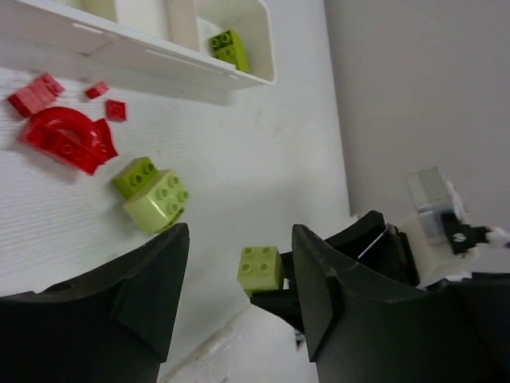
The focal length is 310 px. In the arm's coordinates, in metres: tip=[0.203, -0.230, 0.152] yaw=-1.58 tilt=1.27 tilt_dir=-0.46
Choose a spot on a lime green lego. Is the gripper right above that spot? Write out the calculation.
Lime green lego: at (135, 175)
Going straight down, the gripper lands at: (85, 234)
Gap right in the image ≈ 0.027 m
Gap up in the image ≈ 0.048 m
Image right, in the arm's axes = (cos(yaw), sin(yaw)) = (cos(-1.58), sin(-1.58)) = (-0.009, -1.000)
Image up, in the arm's axes = (-sin(yaw), cos(yaw)) = (1.000, -0.009)
Move = gap right × image right + gap up × image up = 0.027 × (-0.009, -1.000) + 0.048 × (1.000, -0.009) = (0.048, -0.027) m
New position = tip + move = (0.203, -0.230) + (0.048, -0.027) = (0.251, -0.257) m
Distance to move = √(0.048² + (-0.027)²) = 0.055 m
Lined up (within 0.02 m)? 0.055 ≥ 0.02, so no
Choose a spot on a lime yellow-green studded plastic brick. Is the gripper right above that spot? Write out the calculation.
Lime yellow-green studded plastic brick: at (156, 207)
Going straight down, the gripper lands at: (85, 234)
Gap right in the image ≈ 0.036 m
Gap up in the image ≈ 0.022 m
Image right, in the arm's axes = (cos(yaw), sin(yaw)) = (cos(-1.58), sin(-1.58)) = (-0.009, -1.000)
Image up, in the arm's axes = (-sin(yaw), cos(yaw)) = (1.000, -0.009)
Move = gap right × image right + gap up × image up = 0.036 × (-0.009, -1.000) + 0.022 × (1.000, -0.009) = (0.022, -0.036) m
New position = tip + move = (0.203, -0.230) + (0.022, -0.036) = (0.225, -0.266) m
Distance to move = √(0.022² + (-0.036)²) = 0.042 m
Lined up (within 0.02 m)? 0.042 ≥ 0.02, so no
